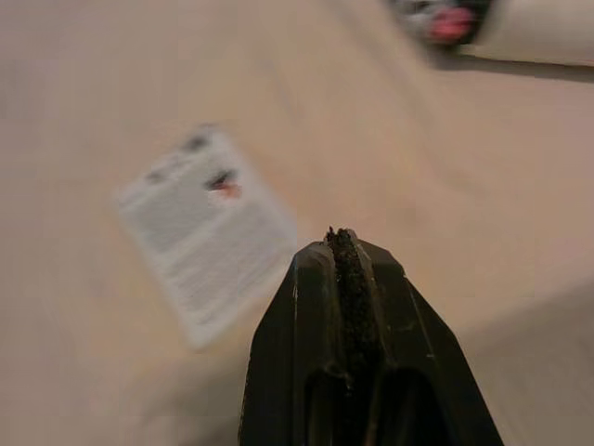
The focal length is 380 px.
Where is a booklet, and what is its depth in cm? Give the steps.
Location: (204, 228)
Opposite edges: (155, 274), (266, 185)
Size in the image = √((266 - 155)² + (274 - 185)²) = 142 px
Actual size ≈ 12.2 cm
Distance from the camera = focal length · actual size / size in the image = 380 · 12.2 / 142 = 32.6 cm
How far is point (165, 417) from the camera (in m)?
0.279
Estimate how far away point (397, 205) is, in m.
0.323
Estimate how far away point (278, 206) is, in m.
0.330
